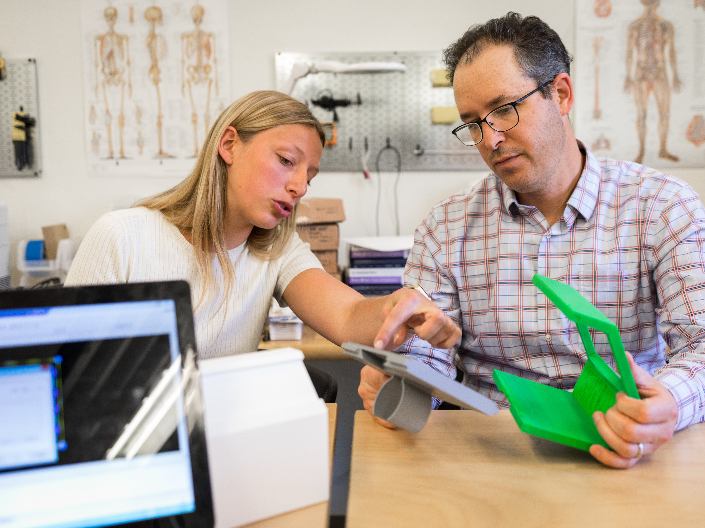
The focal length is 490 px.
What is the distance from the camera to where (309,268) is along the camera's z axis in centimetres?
117

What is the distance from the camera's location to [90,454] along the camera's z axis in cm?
41

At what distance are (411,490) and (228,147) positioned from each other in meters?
0.84

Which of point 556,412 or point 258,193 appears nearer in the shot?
point 556,412

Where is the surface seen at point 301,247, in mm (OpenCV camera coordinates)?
(-127, -41, 1231)

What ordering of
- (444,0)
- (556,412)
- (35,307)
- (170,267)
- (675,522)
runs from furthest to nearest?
1. (444,0)
2. (170,267)
3. (556,412)
4. (675,522)
5. (35,307)

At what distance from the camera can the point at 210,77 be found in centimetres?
223

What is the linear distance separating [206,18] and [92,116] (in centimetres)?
70

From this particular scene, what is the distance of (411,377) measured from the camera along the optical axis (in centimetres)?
58

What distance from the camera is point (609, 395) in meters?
0.67

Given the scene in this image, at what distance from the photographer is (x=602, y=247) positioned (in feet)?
3.49

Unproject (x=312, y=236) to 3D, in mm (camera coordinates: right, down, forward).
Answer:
(-162, -113, 1993)

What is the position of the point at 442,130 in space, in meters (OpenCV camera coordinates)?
(0.41, -0.62, 2.25)

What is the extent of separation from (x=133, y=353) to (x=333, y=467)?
0.33 m

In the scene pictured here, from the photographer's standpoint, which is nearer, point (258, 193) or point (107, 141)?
point (258, 193)

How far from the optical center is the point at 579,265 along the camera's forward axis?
1.07 meters

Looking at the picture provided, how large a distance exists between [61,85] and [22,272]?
88cm

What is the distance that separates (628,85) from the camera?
2.19 metres

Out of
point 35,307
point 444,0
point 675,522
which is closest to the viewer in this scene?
point 35,307

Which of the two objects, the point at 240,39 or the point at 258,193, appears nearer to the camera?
the point at 258,193

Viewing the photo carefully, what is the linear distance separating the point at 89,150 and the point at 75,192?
0.70 feet

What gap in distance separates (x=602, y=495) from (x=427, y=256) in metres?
0.72

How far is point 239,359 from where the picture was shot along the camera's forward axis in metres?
0.55
